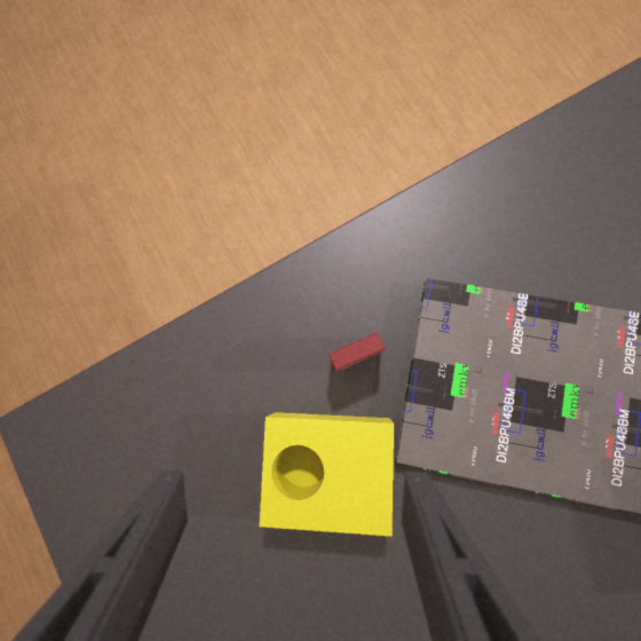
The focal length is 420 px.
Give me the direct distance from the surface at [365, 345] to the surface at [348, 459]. 8.2 centimetres
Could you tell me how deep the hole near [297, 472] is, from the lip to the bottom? 3.7 centimetres
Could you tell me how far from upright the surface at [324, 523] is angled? 90°
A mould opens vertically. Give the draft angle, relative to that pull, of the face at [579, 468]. 90°
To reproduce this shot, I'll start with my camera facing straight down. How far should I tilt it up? 9°
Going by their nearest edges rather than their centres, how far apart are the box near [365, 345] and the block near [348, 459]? 3.6 centimetres
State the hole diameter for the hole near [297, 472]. 3.8 centimetres
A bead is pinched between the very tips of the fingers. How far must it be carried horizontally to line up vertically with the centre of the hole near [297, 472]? 4.8 centimetres
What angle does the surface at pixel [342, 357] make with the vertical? 89°
